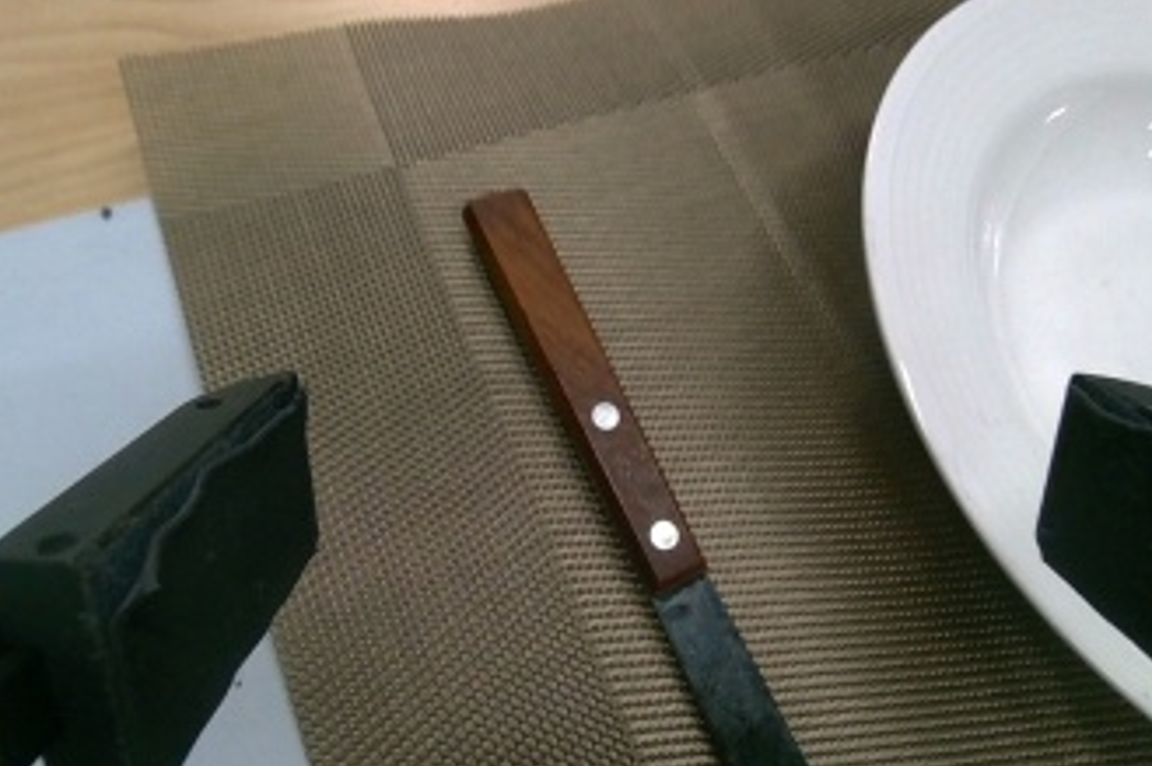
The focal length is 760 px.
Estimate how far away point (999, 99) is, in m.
0.189
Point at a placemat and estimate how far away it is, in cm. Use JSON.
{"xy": [663, 99], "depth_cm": 21.3}
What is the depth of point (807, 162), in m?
0.212
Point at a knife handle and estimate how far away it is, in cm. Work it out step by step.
Pixel: (530, 281)
Edges: (490, 197), (679, 587)
Size in pixels = √((679 − 490)² + (587 − 197)²) = 433 px
Physical size ≈ 9.9 cm
Depth = focal length × physical size ÷ size in pixels = 760 × 9.9 ÷ 433 = 17.4 cm
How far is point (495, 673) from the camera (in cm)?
14.9
